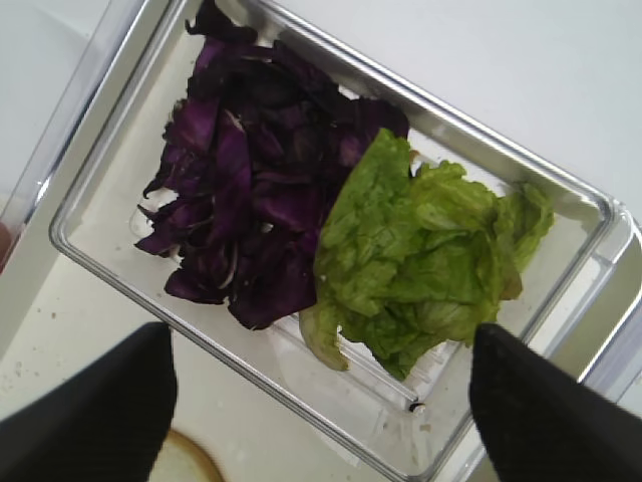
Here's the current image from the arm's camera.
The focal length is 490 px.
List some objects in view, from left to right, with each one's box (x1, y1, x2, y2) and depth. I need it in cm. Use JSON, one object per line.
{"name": "clear plastic tray", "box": [0, 0, 145, 242], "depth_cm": 26.1}
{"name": "clear plastic tray", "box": [51, 0, 634, 480], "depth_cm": 24.2}
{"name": "purple cabbage", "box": [136, 0, 409, 329], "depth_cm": 22.3}
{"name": "green lettuce", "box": [300, 130, 553, 380], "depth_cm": 20.6}

